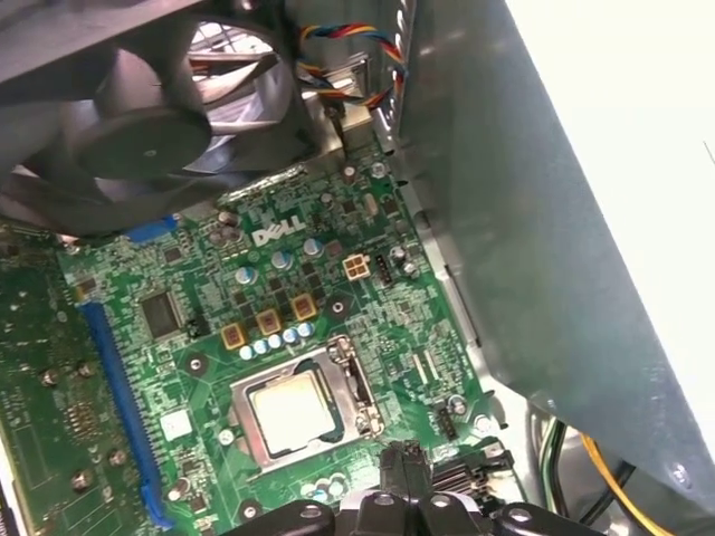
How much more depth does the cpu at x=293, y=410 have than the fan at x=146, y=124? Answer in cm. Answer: 9.5 cm
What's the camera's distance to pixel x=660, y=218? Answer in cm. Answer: 7.4 cm
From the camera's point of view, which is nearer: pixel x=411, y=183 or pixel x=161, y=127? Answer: pixel x=161, y=127
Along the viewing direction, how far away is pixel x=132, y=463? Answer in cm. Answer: 19.8 cm
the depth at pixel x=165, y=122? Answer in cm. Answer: 11.4 cm
